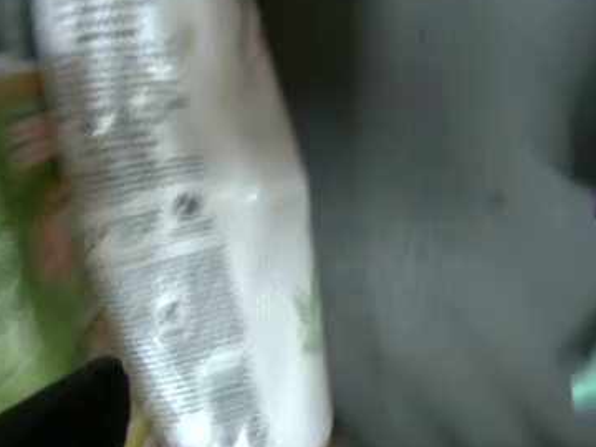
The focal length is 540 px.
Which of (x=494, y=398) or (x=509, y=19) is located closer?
(x=509, y=19)

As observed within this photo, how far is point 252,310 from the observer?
0.136m

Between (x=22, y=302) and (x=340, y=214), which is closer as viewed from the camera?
(x=22, y=302)

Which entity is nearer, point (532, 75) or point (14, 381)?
point (14, 381)

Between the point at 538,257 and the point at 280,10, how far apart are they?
0.121m

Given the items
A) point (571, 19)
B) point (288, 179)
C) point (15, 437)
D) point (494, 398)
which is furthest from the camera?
point (494, 398)

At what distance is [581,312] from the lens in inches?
7.38

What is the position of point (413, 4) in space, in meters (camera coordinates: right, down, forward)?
(0.036, -0.069, 0.162)

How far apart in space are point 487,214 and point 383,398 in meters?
0.079

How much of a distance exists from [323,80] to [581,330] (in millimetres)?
130

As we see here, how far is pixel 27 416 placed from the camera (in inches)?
3.09

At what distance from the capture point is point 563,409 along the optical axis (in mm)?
198

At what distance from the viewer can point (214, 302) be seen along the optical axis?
5.25 inches

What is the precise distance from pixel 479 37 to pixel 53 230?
5.38 inches

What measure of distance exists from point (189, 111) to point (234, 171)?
17mm

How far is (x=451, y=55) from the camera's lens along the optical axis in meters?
0.166

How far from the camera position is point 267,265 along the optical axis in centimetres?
13.4

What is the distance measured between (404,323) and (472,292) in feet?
0.088

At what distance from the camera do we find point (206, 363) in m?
0.137

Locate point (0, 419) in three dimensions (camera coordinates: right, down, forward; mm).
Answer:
(-39, 26, 78)

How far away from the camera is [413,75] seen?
16.9 centimetres

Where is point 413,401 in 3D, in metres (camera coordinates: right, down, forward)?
(0.044, 0.067, 0.201)

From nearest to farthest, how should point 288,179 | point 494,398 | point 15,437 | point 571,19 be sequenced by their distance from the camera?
point 15,437 < point 288,179 < point 571,19 < point 494,398
